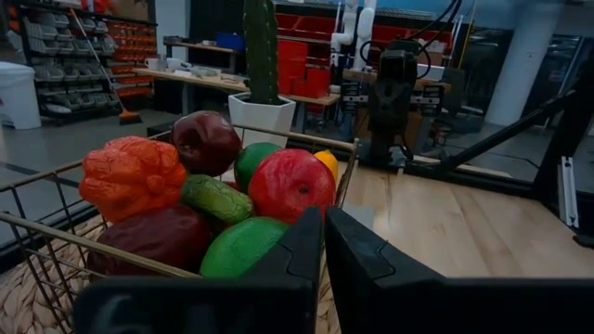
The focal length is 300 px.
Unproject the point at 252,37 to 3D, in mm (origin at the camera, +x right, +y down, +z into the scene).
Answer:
(-88, -253, 572)

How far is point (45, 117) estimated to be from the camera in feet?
11.32

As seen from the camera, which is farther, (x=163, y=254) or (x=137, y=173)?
(x=137, y=173)

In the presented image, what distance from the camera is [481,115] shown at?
4.96 metres

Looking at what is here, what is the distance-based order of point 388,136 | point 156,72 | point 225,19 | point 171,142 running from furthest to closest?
point 225,19
point 156,72
point 388,136
point 171,142

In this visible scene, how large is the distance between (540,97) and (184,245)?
601.4 centimetres

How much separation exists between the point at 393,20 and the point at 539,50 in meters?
2.50

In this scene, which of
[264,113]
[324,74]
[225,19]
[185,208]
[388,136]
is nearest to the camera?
[185,208]

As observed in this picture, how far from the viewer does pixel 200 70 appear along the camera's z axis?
2.82 metres

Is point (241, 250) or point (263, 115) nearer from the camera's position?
point (241, 250)

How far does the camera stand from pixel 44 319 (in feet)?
0.84

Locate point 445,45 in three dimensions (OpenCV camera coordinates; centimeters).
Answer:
(140.1, -118.3, 284.2)

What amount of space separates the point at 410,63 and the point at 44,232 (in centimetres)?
56.9

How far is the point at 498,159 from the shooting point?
350.2cm

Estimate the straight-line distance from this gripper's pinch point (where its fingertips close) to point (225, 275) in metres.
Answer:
0.11

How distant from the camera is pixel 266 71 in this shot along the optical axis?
1.964 feet

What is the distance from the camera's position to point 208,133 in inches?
12.89

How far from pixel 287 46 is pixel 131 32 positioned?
9.773ft

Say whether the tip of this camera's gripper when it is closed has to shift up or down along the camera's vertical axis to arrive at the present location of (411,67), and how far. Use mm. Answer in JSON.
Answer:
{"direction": "up", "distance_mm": 210}

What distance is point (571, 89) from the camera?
61.2 centimetres

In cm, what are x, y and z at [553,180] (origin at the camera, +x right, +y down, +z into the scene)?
(56.1, 2.3, 65.4)

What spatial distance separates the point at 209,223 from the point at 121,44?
4669 millimetres

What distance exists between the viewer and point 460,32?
3.74m

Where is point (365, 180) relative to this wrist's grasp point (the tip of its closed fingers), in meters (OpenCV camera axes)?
(0.137, 0.005, 0.561)

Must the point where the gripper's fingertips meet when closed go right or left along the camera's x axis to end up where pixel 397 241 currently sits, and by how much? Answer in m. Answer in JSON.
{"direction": "right", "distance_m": 0.140}

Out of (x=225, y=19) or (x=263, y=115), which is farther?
(x=225, y=19)

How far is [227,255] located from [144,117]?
4301mm
